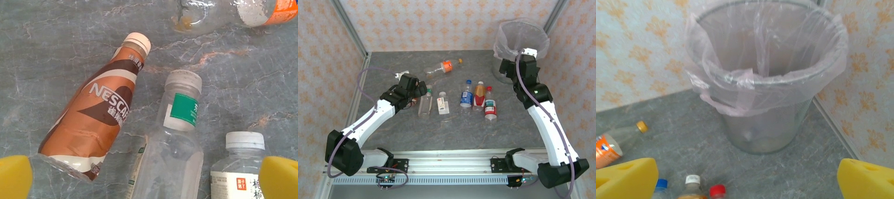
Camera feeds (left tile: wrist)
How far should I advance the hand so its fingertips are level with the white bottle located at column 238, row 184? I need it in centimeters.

Approximately 8.9 centimeters

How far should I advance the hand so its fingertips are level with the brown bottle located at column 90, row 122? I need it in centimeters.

Approximately 9.0 centimeters

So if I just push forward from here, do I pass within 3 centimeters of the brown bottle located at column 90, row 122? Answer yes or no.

No

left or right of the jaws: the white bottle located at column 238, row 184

Right

